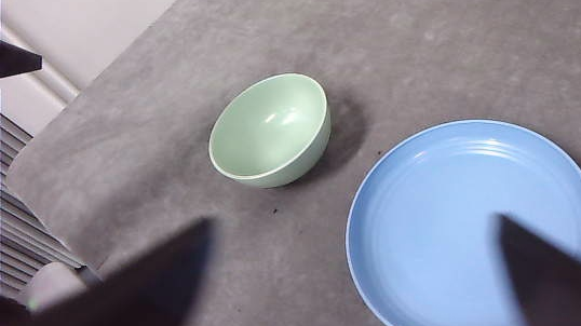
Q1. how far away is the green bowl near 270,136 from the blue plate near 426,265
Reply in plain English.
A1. About 24.9 centimetres, straight-line.

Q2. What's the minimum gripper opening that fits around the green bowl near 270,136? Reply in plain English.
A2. 13.4 centimetres, roughly.

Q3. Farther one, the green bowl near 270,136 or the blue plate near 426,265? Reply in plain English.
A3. That would be the green bowl.

